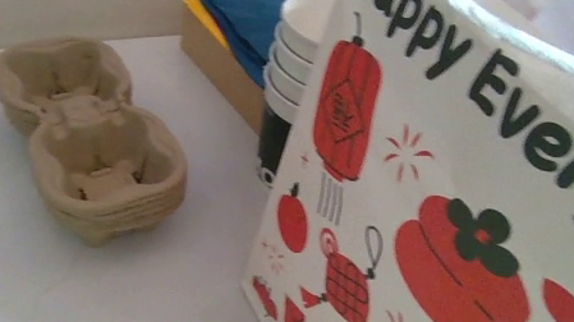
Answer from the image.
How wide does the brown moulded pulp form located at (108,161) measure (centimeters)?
approximately 10.7 centimeters
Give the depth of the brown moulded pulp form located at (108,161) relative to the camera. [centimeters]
approximately 41.2 centimeters
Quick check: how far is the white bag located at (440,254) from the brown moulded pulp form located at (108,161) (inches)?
approximately 11.4 inches
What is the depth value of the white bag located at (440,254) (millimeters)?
approximately 194 millimeters
